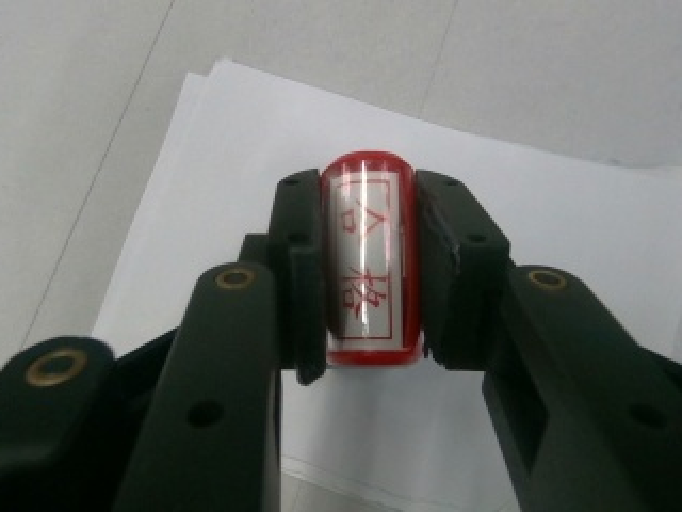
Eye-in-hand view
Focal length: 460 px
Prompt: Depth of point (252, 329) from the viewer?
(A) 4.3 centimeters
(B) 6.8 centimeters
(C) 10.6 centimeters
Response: B

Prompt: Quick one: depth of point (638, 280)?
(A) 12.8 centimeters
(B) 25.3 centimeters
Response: A

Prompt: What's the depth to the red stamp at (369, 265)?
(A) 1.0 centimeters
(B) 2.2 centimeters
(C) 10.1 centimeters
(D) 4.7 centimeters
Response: C

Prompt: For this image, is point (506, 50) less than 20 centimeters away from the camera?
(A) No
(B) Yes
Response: B

